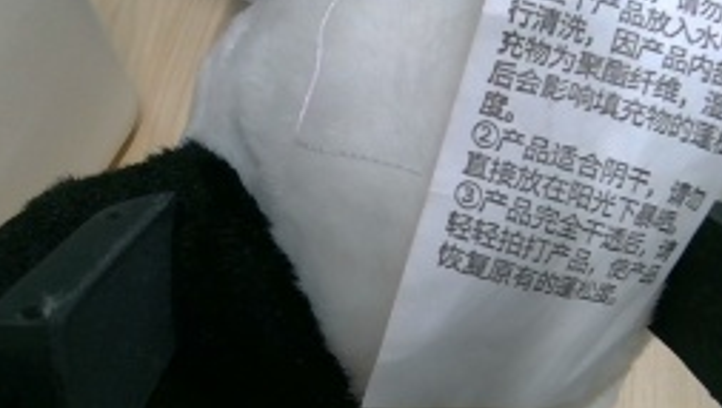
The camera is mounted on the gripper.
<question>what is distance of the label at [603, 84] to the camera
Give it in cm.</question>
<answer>9.3</answer>
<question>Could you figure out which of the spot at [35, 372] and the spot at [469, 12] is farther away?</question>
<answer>spot at [469, 12]</answer>
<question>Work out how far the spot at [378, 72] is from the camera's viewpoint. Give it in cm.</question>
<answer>9.9</answer>
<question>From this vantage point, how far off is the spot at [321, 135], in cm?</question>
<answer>10.3</answer>
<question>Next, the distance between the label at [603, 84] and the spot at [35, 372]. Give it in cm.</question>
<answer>8.3</answer>
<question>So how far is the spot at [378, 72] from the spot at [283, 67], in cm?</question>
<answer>1.8</answer>
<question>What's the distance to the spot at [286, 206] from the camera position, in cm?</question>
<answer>11.1</answer>
